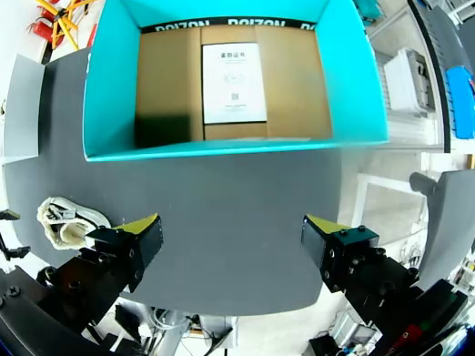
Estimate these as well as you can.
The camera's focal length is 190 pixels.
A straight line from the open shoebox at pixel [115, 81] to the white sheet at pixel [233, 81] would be 0.21 meters long.
